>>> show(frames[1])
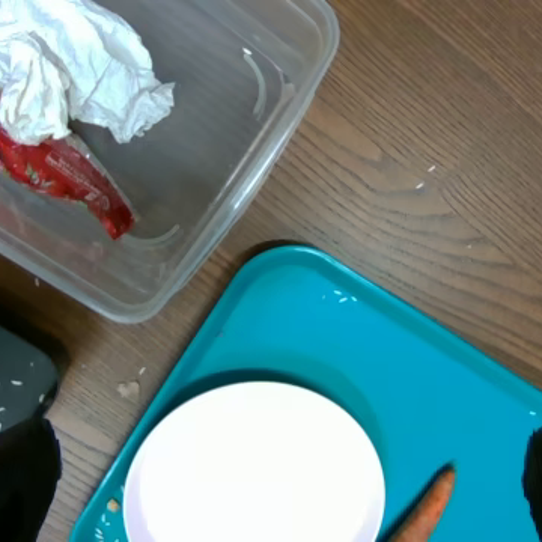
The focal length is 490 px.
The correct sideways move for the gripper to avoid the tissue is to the right.
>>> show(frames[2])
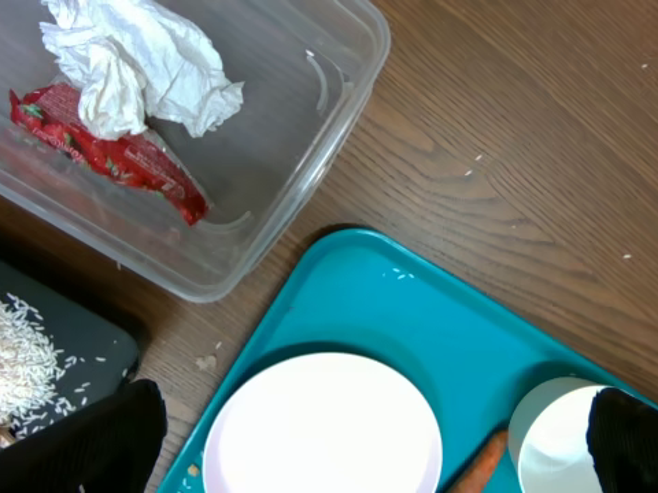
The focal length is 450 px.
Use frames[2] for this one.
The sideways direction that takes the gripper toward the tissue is left.
